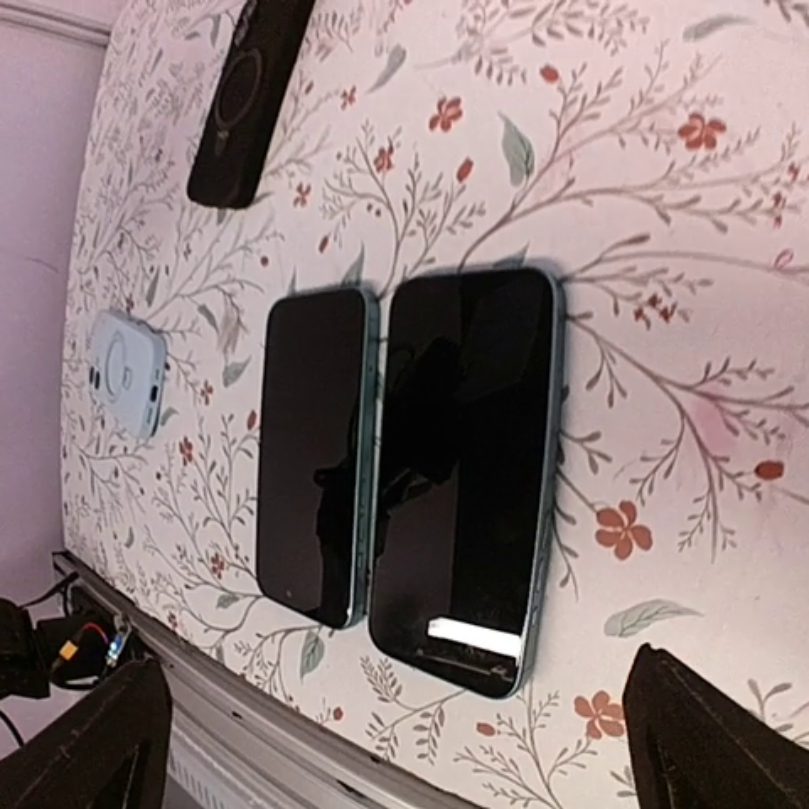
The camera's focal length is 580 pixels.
Q1. Horizontal alignment with the black phone at pixel (474, 349) requires moving which way, left or right? Answer in a sentence.
A1. I'd say right.

Q2. Advance the TCP 5.7 cm along its approach direction: would it remain short of the black phone at pixel (474, 349)? Write 1 for yes and 0 for no.
A2. 1

Q3. how do i move the hand so it points straight at the black case at pixel (268, 37), left/right and up/down
Tell me briefly.
A3. Approximately 7.1 cm to the left and 16.0 cm up.

Q4. What's the approach distance from the fingertips to the black case at pixel (268, 37)? Answer in a sentence.
A4. That'd be 29.1 cm.

Q5. by how far is the black phone at pixel (474, 349) above or below the gripper axis in the wrist cam image
Answer in a sentence.
A5. Offset is 2.2 cm up.

